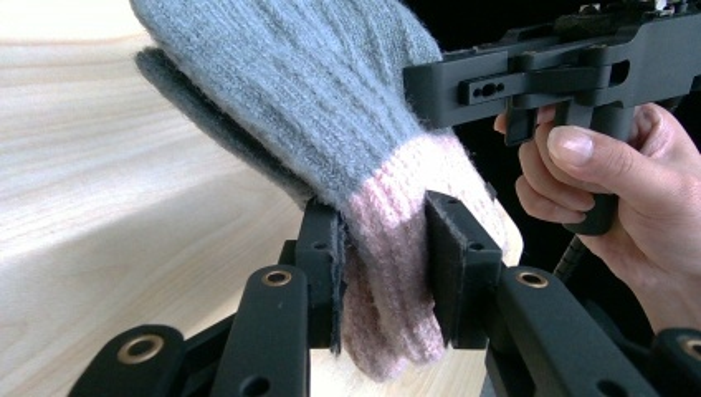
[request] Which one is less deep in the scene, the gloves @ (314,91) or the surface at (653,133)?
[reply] I'd say the gloves @ (314,91).
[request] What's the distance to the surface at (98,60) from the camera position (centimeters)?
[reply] Estimated at 21.3 cm.
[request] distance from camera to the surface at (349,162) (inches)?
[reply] Approximately 3.5 in.
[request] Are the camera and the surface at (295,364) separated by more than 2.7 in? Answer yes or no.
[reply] no
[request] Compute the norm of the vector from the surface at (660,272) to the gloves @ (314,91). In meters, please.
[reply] Somewhere around 0.200 m.
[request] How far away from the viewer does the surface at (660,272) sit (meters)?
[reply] Estimated at 0.181 m.
